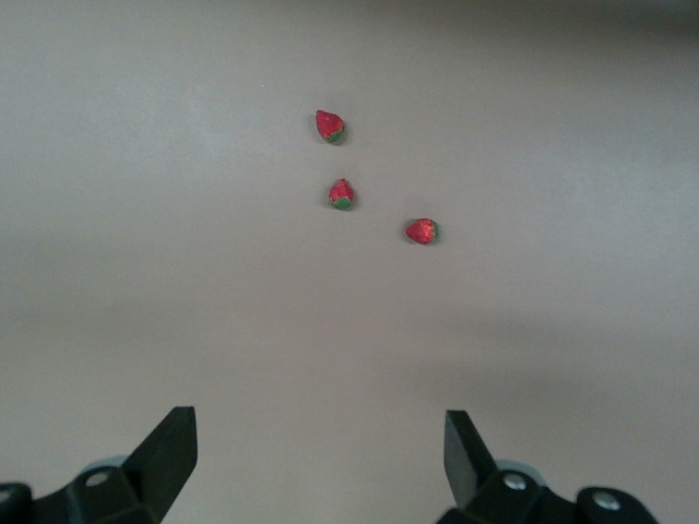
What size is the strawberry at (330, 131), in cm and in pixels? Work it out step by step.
Real size ≈ 3.2 cm
Edges: (330, 114), (330, 142)
Size in the image = 142 - 114 = 28 px
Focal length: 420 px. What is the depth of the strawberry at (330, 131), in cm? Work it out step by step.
Distance from the camera = focal length × real size / size in the image = 420 × 3.2 / 28 = 48.0 cm
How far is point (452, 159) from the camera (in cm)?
52.3
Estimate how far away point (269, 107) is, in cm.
51.9
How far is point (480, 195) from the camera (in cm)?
52.9
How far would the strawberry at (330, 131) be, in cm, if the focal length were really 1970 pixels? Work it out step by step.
Distance from the camera = focal length × real size / size in the image = 1970 × 3.2 / 28 = 225.1 cm
